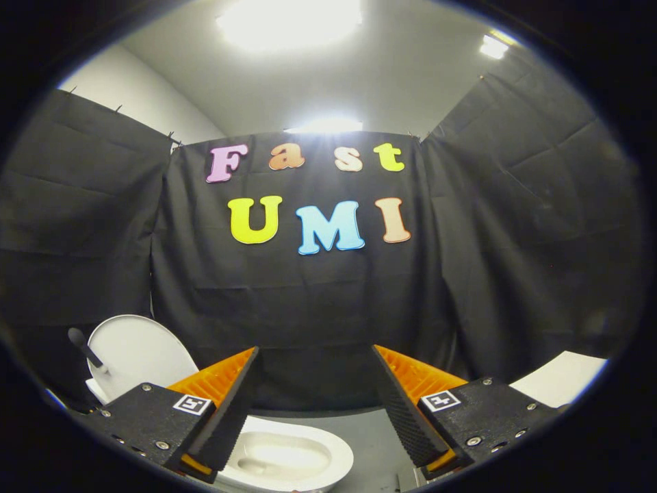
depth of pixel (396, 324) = 106.3 cm
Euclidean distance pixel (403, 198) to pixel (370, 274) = 55.9 cm
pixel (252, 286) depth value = 110.1 cm
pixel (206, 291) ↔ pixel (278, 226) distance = 57.3 cm
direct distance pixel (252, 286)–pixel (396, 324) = 78.2 cm
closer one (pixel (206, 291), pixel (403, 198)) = pixel (206, 291)
